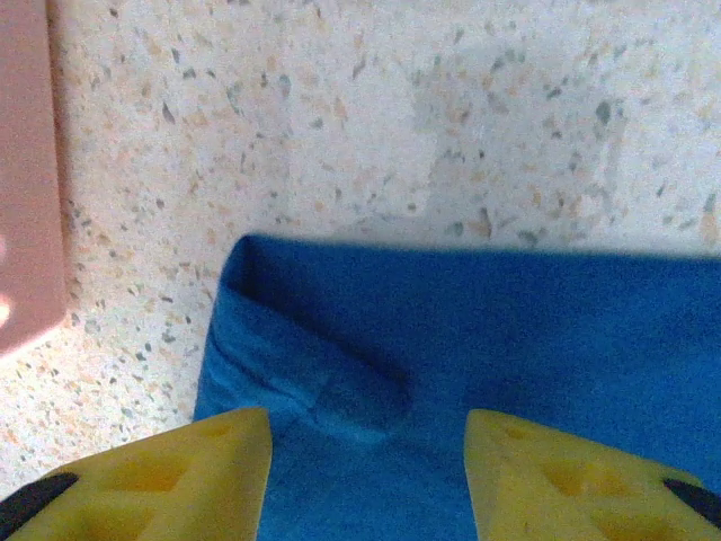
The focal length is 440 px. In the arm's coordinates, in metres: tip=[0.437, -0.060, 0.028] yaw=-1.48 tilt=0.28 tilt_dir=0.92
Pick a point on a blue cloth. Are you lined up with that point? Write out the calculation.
Blue cloth: pixel (368, 348)
Spot straight below the gripper: (372, 413)
Error right in the picture ≈ -0.002 m
Error up in the picture ≈ 0.013 m
Picture right, in the arm's axes = (cos(yaw), sin(yaw)) = (cos(-1.48), sin(-1.48)) = (0.091, -0.996)
Picture up, in the arm's axes = (-sin(yaw), cos(yaw)) = (0.996, 0.091)
Move = error right * picture right + error up * picture up = -0.002 * (0.091, -0.996) + 0.013 * (0.996, 0.091) = (0.013, 0.003) m
New position = tip + move = (0.437, -0.060) + (0.013, 0.003) = (0.450, -0.057) m
Length of the move = sqrt(0.013^2 + 0.003^2) = 0.013 m
Lined up (within 0.02 m)? 0.013 < 0.02, so yes
